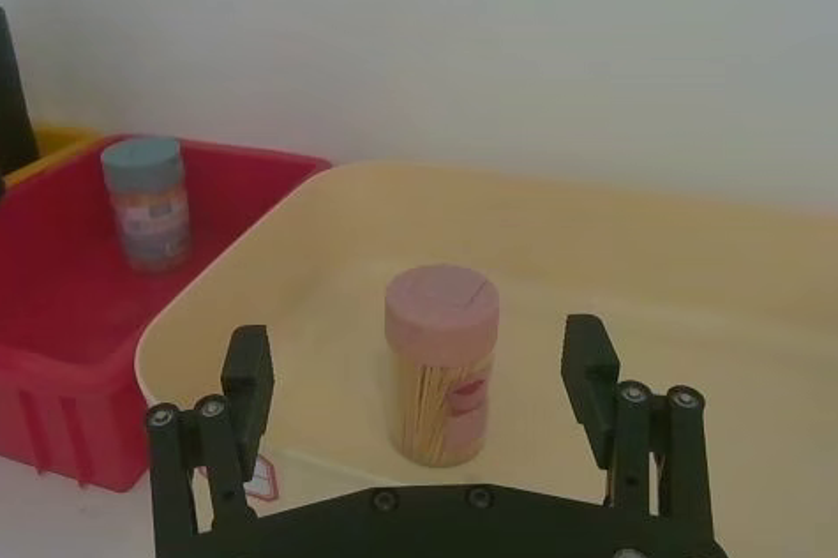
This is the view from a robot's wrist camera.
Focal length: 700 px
**Question:** What is the true length of the pink-lidded toothpick jar, not its size in pixels, in mm? Leave out the unit.
**Answer:** 92

**Question:** the pink-lidded toothpick jar how wide
Answer in mm. Leave out the unit.
**Answer:** 43

**Question:** What depth does the camera see the pink-lidded toothpick jar at, in mm? Leave out the unit.
**Answer:** 289

